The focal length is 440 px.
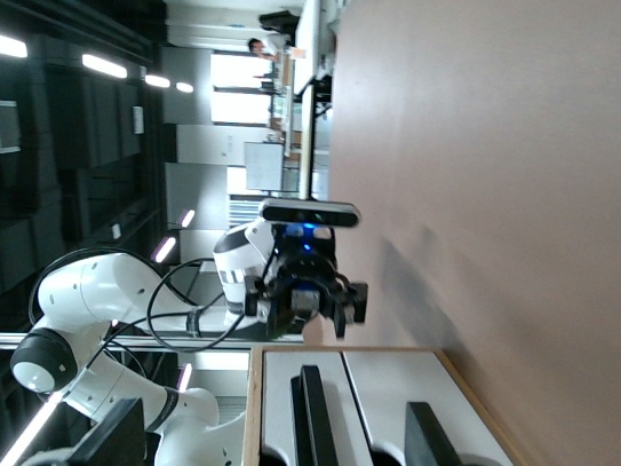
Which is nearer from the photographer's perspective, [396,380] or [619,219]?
[619,219]

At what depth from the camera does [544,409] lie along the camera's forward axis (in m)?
0.300

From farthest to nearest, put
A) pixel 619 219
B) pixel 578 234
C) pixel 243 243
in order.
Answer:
1. pixel 243 243
2. pixel 578 234
3. pixel 619 219

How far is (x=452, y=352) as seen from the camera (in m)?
0.452

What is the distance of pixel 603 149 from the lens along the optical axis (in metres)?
0.258

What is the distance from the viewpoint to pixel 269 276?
0.509 meters

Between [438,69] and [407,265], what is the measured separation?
0.250 metres

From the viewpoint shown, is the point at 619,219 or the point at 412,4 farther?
the point at 412,4

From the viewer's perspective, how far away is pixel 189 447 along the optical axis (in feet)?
2.642

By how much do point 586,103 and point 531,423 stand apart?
22.0 cm

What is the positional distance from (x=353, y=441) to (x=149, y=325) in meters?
0.421

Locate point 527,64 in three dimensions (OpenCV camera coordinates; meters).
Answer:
(0.165, -0.128, 0.339)

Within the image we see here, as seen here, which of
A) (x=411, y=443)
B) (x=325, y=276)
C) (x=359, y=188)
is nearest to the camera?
(x=411, y=443)

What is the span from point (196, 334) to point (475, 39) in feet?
1.709

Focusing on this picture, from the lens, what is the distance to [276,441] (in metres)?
0.318

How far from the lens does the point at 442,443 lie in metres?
0.118

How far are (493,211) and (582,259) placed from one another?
0.386 ft

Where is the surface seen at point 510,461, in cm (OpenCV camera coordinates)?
(14.3, 16.4, 31.0)

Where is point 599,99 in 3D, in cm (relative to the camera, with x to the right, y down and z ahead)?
(17.1, -7.9, 26.3)

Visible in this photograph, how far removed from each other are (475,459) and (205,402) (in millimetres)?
751

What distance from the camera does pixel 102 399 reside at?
2.578ft

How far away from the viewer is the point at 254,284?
0.504 m

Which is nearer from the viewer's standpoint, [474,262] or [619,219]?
[619,219]
